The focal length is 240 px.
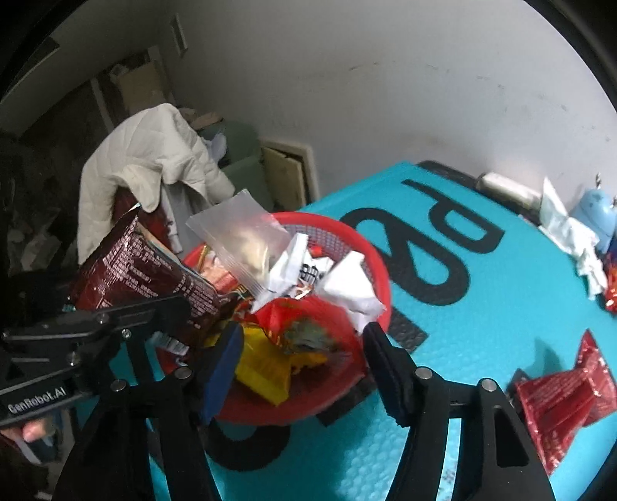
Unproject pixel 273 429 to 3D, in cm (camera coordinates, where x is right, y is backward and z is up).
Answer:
(-2.2, -14.2, -12.2)

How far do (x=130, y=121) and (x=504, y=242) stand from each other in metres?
0.871

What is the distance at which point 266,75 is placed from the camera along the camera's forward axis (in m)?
0.667

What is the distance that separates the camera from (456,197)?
0.937ft

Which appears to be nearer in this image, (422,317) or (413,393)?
(413,393)

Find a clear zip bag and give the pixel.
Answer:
(239, 235)

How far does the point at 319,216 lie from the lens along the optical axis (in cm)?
20.9

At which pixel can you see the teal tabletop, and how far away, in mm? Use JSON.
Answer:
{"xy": [482, 332], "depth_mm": 159}

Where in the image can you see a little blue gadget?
(596, 212)

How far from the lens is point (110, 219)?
0.547m

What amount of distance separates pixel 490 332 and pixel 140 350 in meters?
0.341

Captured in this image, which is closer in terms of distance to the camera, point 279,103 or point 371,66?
point 371,66

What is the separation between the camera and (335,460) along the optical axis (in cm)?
12.0

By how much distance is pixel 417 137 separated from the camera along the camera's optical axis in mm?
407

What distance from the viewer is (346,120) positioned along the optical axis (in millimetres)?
545

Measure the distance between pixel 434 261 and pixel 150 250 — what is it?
244 mm

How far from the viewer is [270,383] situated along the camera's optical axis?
121mm

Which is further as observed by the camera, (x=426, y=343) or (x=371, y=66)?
(x=371, y=66)

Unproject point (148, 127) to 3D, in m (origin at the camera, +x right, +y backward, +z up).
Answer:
(-0.396, -0.437, 0.347)

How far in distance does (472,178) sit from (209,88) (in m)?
1.539
